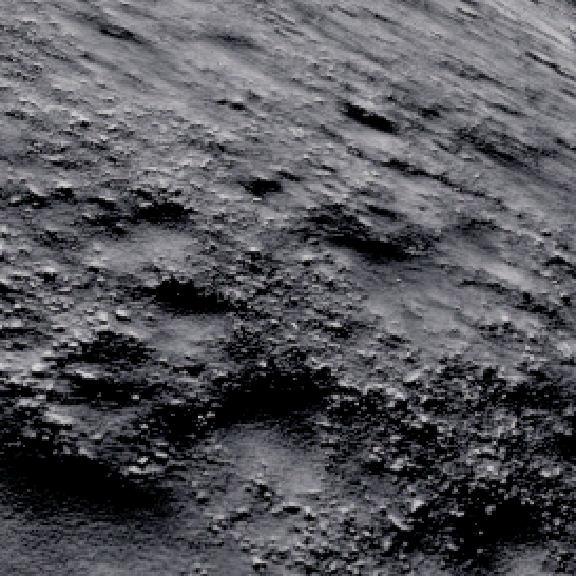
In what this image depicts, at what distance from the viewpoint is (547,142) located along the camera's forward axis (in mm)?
11446

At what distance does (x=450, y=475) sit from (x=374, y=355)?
1.30 m

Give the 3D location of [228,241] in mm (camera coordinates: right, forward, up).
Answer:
(-540, 6627, 453)

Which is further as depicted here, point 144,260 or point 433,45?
point 433,45

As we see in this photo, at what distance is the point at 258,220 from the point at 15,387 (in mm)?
3018

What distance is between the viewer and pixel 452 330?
22.9 feet

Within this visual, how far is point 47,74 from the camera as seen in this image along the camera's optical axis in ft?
24.0

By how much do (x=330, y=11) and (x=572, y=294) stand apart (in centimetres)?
651

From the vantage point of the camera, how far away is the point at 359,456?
5.48 meters

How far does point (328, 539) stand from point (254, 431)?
3.22 ft

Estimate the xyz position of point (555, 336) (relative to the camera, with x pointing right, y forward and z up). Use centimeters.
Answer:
(314, 759, -56)

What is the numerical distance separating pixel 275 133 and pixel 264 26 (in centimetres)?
279

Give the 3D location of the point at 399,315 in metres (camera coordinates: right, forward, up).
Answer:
(1.17, 6.83, -0.28)

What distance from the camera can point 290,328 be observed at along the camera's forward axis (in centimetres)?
616

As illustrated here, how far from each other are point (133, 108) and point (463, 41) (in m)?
8.45

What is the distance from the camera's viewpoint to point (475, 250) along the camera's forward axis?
819cm

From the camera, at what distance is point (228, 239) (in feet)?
21.8

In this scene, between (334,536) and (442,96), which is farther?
(442,96)

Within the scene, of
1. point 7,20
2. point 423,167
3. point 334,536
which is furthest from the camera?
point 423,167

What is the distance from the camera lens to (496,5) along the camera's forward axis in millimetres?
16330

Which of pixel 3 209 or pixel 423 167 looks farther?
pixel 423 167

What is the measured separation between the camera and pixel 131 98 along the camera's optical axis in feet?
24.9

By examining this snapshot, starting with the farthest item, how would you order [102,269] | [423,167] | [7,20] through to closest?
[423,167]
[7,20]
[102,269]
